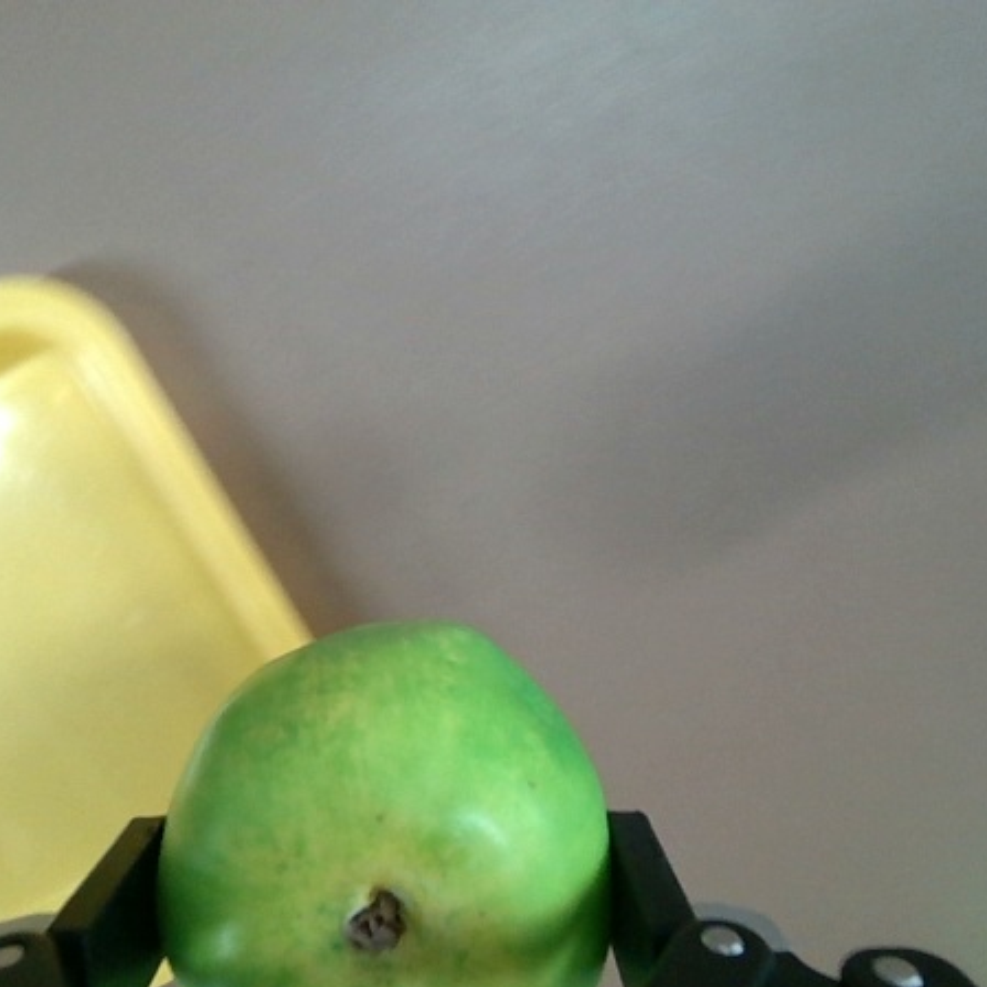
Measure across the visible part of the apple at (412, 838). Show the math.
Physical size ~ 7.2 cm
Opposite edges: (163, 838), (607, 838)
Size in pixels = 607 - 163 = 444 px
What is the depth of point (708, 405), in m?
0.33
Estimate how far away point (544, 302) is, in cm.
31.5
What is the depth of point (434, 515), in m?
0.34
